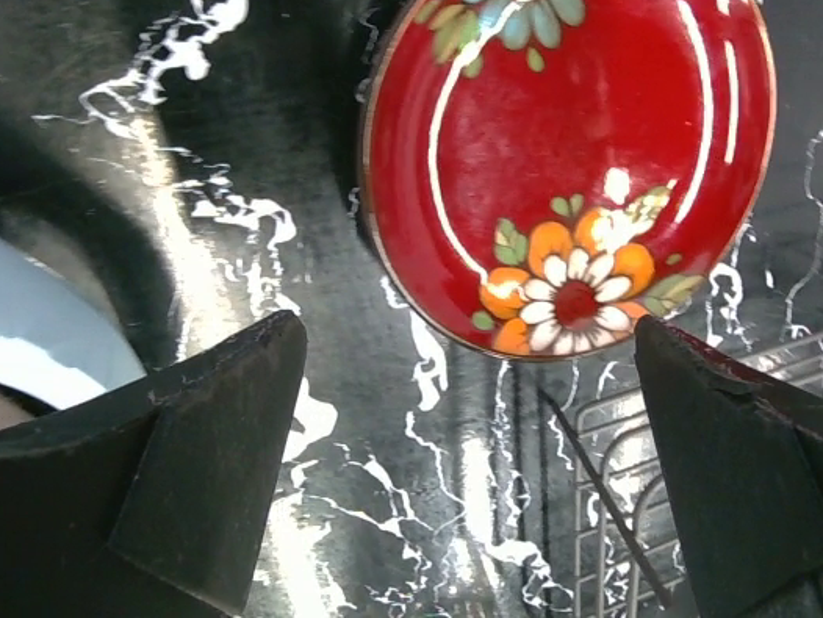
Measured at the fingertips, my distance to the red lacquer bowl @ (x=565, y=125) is 10 cm.
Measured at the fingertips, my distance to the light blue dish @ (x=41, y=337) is 10 cm.
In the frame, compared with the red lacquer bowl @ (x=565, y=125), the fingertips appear lower.
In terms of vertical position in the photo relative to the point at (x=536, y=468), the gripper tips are further up.
